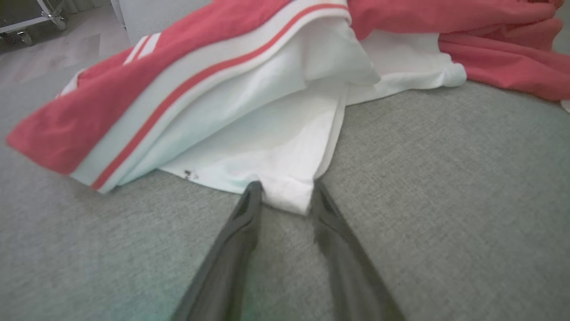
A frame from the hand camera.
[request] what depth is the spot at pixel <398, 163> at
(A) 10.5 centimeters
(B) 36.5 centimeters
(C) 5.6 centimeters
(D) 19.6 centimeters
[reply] (A) 10.5 centimeters
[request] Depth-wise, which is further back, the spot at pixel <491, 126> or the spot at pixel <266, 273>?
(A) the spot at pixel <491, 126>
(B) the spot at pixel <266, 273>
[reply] (A) the spot at pixel <491, 126>
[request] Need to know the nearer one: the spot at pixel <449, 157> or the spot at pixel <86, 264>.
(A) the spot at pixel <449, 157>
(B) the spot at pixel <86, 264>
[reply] (B) the spot at pixel <86, 264>
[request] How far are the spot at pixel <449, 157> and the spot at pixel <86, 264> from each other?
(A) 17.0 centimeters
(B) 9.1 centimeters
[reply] (A) 17.0 centimeters
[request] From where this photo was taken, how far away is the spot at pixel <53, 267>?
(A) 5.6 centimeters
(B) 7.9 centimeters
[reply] (B) 7.9 centimeters
